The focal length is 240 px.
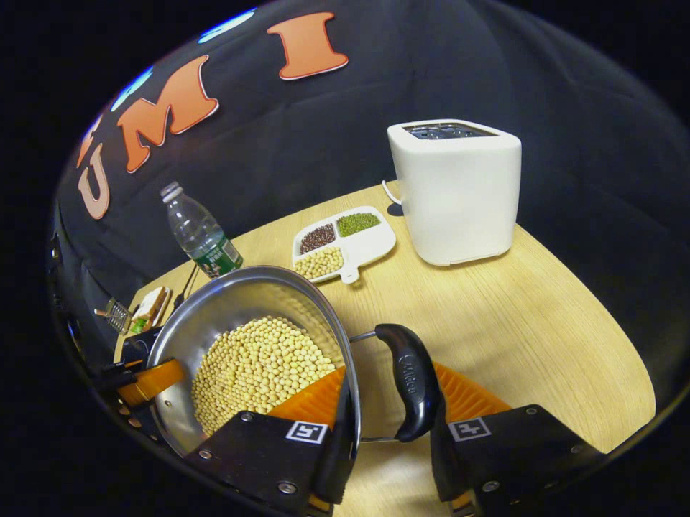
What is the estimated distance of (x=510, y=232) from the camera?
0.643ft

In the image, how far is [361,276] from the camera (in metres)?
0.28

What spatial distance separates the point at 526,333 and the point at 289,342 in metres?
0.22

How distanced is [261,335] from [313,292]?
0.11 meters

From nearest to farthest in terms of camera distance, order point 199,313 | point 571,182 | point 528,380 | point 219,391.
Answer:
point 528,380
point 219,391
point 199,313
point 571,182

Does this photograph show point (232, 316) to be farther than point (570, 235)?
No

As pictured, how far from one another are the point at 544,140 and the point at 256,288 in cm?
66.2

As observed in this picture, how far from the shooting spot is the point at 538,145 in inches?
13.43

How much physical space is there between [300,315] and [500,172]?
23.6 cm

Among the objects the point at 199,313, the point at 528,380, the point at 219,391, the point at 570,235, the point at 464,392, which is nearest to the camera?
the point at 464,392

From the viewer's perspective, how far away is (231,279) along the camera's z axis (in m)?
0.23

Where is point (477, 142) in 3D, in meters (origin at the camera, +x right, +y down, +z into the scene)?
(0.105, -0.113, 0.146)

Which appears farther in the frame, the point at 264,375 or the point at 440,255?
the point at 440,255

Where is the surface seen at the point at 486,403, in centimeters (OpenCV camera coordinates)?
(6.0, 7.4, 6.8)

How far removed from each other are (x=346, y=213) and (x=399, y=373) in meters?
0.34

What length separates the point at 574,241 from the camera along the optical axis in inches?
14.44

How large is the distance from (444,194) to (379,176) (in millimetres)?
407

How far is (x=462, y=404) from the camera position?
0.07m

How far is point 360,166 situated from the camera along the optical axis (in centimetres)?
53.0

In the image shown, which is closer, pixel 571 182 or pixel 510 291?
pixel 510 291

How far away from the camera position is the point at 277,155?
49.2cm

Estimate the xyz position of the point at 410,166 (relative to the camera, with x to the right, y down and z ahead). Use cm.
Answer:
(5.4, -9.2, 18.0)

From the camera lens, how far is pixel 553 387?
0.309ft
